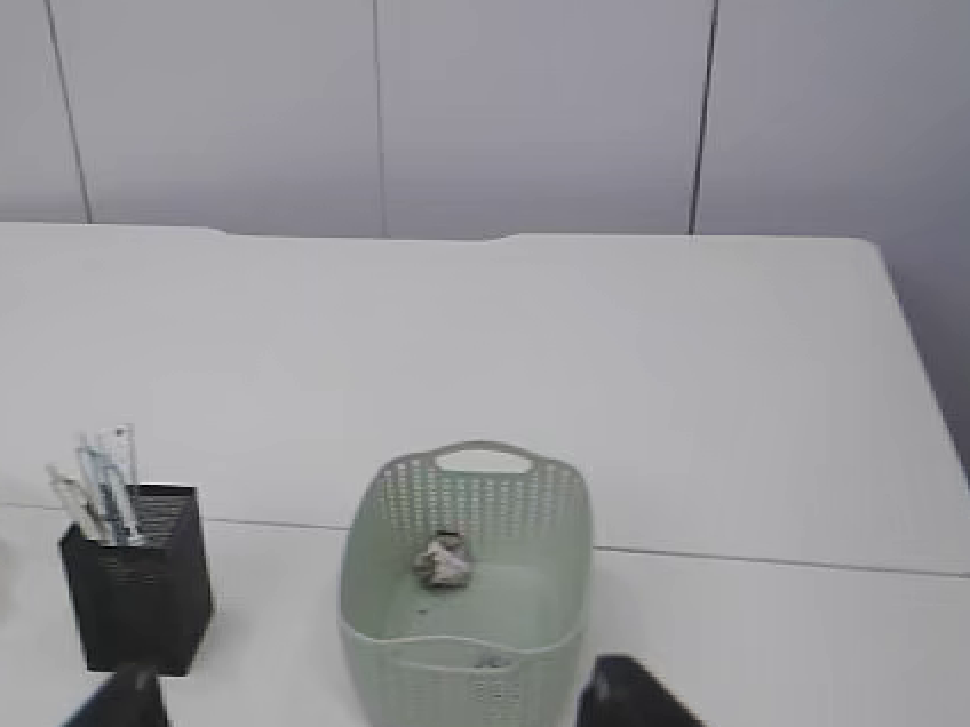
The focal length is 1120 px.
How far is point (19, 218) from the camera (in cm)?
155.6
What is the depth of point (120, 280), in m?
1.329
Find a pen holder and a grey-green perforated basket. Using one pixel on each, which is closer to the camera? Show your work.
Pen holder: at (140, 597), depth ~ 73.1 cm
Grey-green perforated basket: at (467, 666), depth ~ 66.3 cm
Comparison: 66.3 < 73.1
Closer: grey-green perforated basket
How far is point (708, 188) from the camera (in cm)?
137.2
